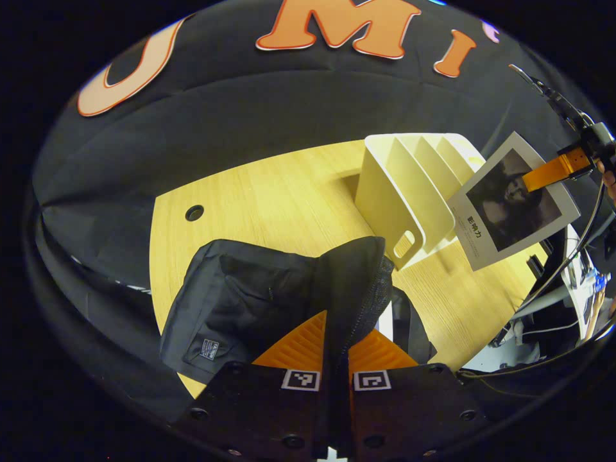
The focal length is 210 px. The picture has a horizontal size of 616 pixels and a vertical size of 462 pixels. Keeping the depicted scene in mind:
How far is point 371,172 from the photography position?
364mm

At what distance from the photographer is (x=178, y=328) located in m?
0.243

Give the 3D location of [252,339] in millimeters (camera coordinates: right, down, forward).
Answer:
(-90, 187, 267)

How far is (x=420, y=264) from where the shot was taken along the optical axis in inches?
15.35

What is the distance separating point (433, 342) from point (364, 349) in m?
0.337

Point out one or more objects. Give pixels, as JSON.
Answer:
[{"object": "dark portrait", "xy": [513, 202]}]

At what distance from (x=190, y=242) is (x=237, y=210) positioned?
0.477 ft

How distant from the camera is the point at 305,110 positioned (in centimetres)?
45.4

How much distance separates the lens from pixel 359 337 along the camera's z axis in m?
0.098

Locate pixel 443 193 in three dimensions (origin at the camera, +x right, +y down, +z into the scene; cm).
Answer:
(30.7, -10.1, 39.1)

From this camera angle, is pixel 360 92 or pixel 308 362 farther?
pixel 360 92

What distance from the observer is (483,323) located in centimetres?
29.2

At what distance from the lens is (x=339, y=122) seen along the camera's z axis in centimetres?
52.7

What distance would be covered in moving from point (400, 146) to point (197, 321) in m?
0.525

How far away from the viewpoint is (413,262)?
393mm

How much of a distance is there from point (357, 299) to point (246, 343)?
0.243 meters

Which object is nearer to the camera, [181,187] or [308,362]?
[308,362]
